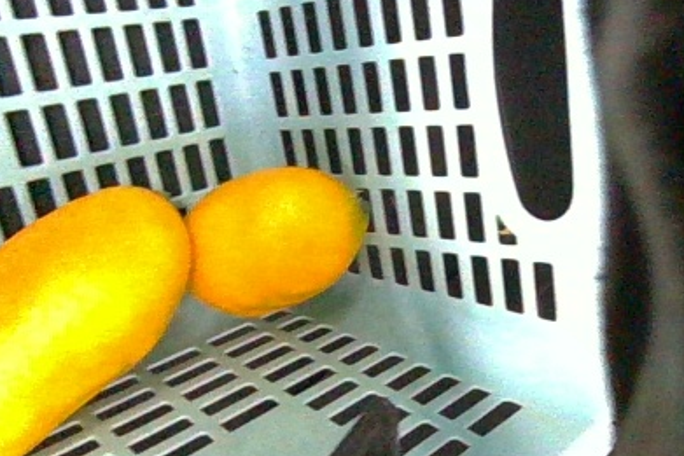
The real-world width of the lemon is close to 3.1 in.
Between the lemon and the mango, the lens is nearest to the mango.
